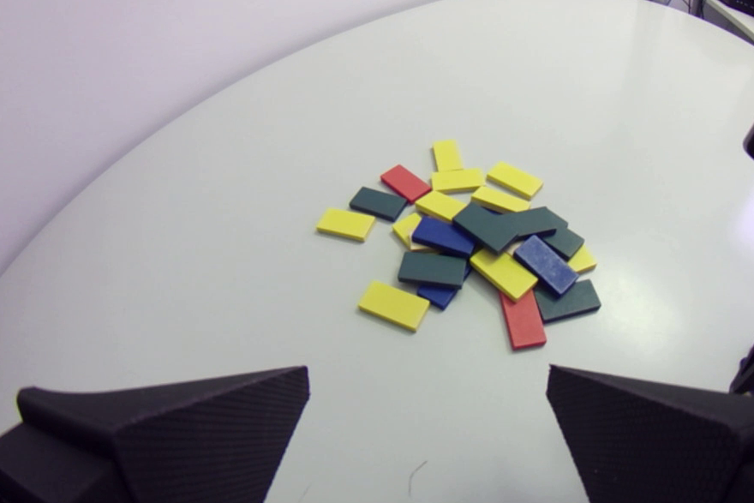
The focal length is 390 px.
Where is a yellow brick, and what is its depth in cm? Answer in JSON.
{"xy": [386, 302], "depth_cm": 24.8}
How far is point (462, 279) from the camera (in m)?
0.245
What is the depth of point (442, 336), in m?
0.237
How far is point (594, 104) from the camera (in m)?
0.367
